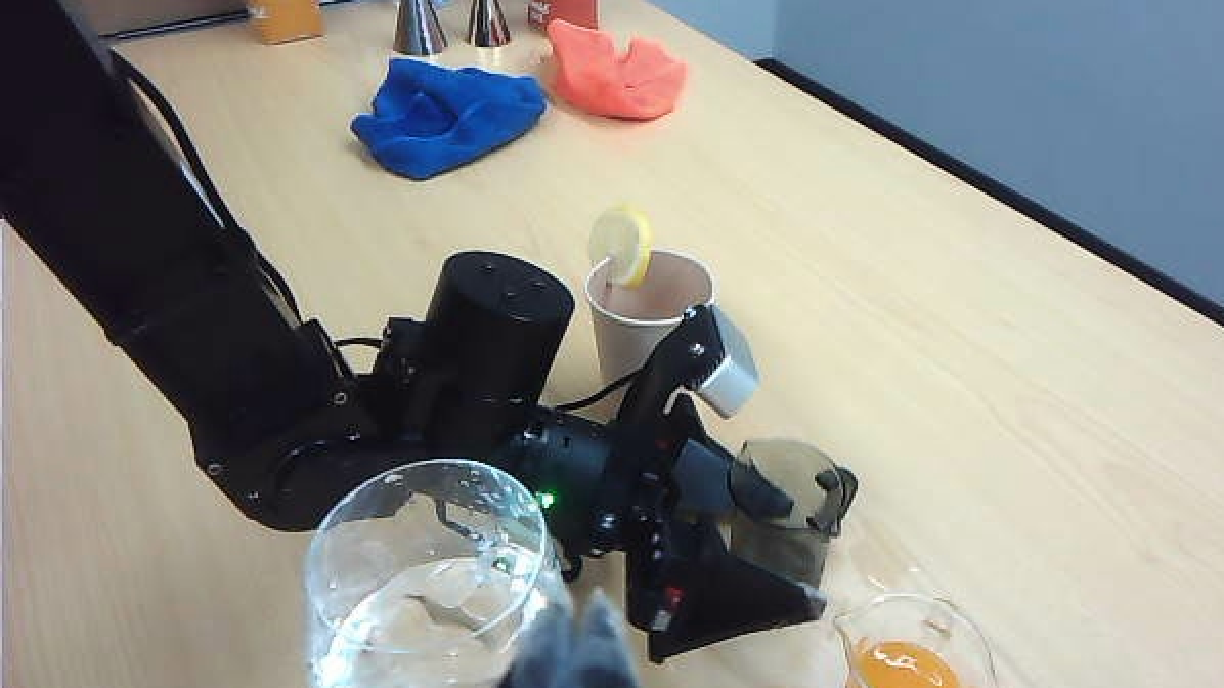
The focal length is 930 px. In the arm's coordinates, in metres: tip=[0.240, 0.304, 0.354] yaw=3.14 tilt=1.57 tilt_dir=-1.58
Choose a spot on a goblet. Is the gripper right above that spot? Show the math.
Goblet: at (432, 609)
Spot straight below the gripper: below the picture
Gap right in the picture ~ -0.052 m
Gap up in the picture ~ 0.114 m
Picture right, in the arm's axes = (cos(yaw), sin(yaw)) = (cos(3.14), sin(3.14)) = (-1.000, 0.002)
Picture up, in the arm's axes = (-sin(yaw), cos(yaw)) = (-0.002, -1.000)
Move = gap right * picture right + gap up * picture up = -0.052 * (-1.000, 0.002) + 0.114 * (-0.002, -1.000) = (0.052, -0.114) m
Target = tip + move = (0.240, 0.304) + (0.052, -0.114) = (0.292, 0.190) m
Distance to move = sqrt(0.052**2 + (-0.114)**2) = 0.125 m
Lined up (within 0.02 m)? 0.125 >= 0.02, so no
